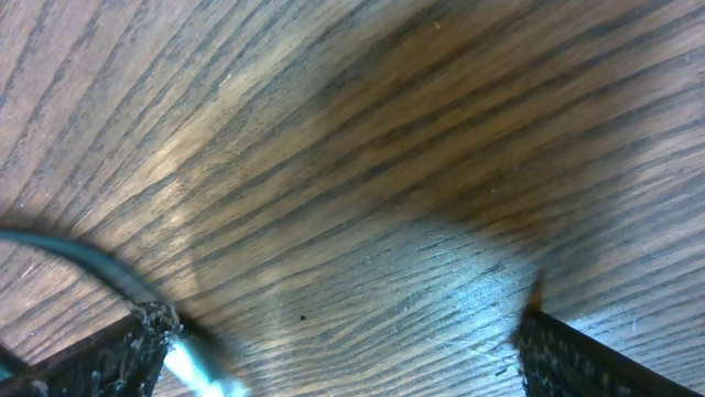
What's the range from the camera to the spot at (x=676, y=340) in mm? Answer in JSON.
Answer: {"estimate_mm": 89}
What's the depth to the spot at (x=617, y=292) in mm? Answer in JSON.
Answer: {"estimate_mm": 87}
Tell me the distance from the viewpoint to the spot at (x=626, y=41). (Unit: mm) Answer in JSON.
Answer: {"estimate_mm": 65}
